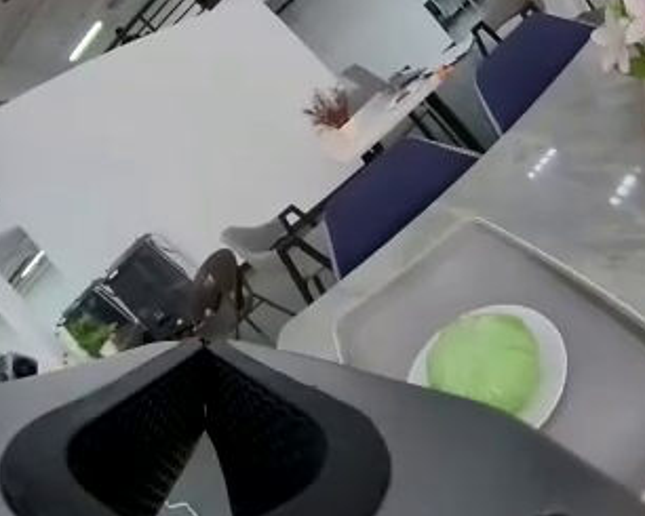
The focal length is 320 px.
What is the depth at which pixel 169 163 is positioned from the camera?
9.235ft

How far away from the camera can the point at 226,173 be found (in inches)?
116.21

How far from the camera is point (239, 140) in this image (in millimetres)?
2841

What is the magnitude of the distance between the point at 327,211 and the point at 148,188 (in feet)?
9.240

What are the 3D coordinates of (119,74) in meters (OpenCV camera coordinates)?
(-1.951, -1.828, 2.371)

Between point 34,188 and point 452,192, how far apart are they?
417.3cm

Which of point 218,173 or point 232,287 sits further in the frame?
point 218,173

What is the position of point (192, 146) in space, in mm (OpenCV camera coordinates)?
(-1225, -1079, 2786)

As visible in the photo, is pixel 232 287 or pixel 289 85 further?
pixel 289 85

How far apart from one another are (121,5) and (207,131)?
542.4 centimetres

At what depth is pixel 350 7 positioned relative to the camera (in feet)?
15.006

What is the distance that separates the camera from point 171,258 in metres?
3.098

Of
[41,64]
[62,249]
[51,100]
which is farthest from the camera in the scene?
[41,64]

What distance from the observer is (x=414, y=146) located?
739 millimetres

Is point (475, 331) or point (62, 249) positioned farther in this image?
point (62, 249)

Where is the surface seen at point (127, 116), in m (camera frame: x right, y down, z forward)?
(-1.902, -1.400, 2.554)

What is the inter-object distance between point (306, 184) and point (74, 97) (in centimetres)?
268.9

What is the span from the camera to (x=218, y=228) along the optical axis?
3161 mm

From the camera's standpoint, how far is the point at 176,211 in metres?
3.021

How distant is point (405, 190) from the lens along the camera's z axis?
724 mm

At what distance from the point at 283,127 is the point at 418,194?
2.475 meters

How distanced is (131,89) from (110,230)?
63.56 inches

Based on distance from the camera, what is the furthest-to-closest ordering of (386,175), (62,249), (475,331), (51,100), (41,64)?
1. (41,64)
2. (62,249)
3. (51,100)
4. (386,175)
5. (475,331)
